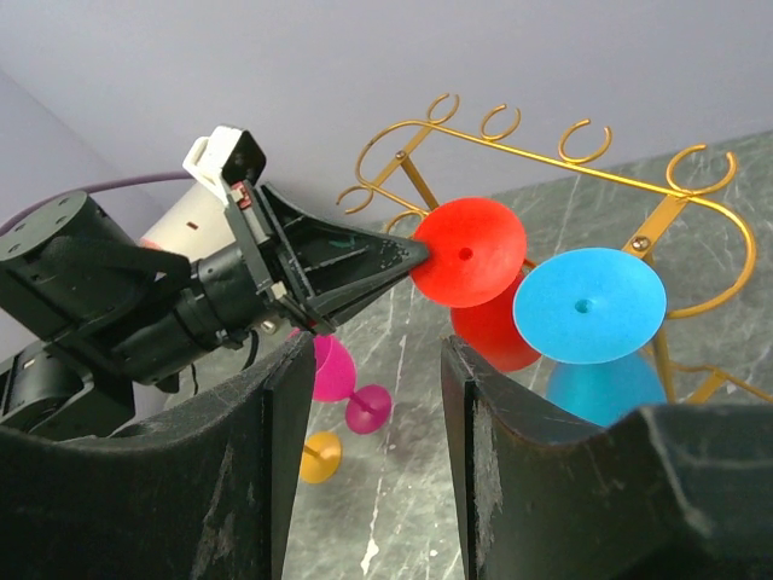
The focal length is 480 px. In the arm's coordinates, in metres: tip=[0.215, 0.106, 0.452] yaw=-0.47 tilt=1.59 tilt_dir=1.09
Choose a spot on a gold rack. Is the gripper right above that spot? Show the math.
Gold rack: pixel (678, 196)
Spot straight below the gripper: (606, 576)
Gap right in the picture ≈ 0.125 m
Gap up in the picture ≈ 0.129 m
Picture right, in the arm's axes = (cos(yaw), sin(yaw)) = (cos(-0.47), sin(-0.47)) = (0.892, -0.453)
Picture up, in the arm's axes = (-sin(yaw), cos(yaw)) = (0.453, 0.892)
Move = gap right × picture right + gap up × picture up = 0.125 × (0.892, -0.453) + 0.129 × (0.453, 0.892) = (0.170, 0.058) m
New position = tip + move = (0.215, 0.106) + (0.170, 0.058) = (0.385, 0.164) m
Distance to move = √(0.170² + 0.058²) = 0.180 m
Lined up (within 0.02 m)? 0.180 ≥ 0.02, so no
